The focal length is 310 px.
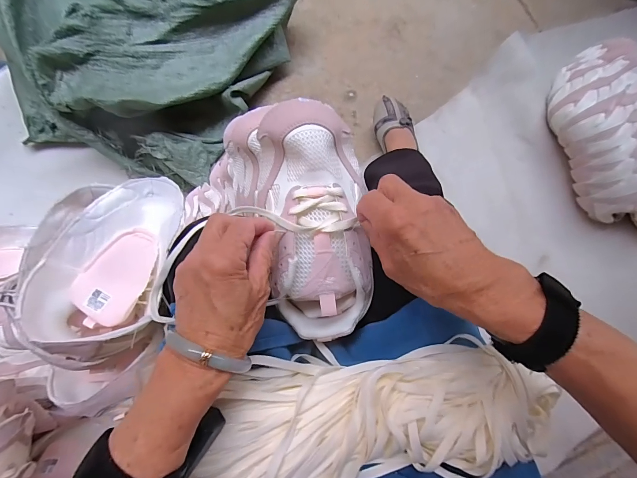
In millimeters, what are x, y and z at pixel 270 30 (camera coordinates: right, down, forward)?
(-110, -479, 718)

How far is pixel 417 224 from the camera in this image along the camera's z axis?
8.63 inches

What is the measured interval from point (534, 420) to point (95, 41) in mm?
906

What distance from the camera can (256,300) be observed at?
235 millimetres

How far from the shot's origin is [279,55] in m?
0.757

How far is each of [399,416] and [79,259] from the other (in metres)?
0.424

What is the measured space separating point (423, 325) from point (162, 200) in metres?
0.368

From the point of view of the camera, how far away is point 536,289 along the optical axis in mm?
206

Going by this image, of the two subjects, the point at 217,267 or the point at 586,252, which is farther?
the point at 586,252

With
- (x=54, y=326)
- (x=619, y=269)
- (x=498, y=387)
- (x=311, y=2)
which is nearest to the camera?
(x=498, y=387)

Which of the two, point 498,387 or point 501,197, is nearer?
point 498,387

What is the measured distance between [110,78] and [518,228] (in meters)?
0.960

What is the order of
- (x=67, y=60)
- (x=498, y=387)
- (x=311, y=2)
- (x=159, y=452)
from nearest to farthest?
1. (x=159, y=452)
2. (x=498, y=387)
3. (x=67, y=60)
4. (x=311, y=2)

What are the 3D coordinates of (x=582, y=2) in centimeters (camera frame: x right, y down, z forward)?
(77.7, -69.4, 91.7)

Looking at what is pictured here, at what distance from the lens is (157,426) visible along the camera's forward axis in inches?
7.71

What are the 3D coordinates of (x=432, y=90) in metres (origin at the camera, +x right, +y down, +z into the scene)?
(0.295, -0.384, 0.807)

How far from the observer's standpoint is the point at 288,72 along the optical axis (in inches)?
32.10

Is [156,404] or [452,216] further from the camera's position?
[452,216]

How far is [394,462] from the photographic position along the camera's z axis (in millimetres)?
279

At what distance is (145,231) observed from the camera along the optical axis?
424mm

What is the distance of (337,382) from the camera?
0.307m

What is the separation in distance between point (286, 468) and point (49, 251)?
0.372 meters

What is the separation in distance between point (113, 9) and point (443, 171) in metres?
0.796
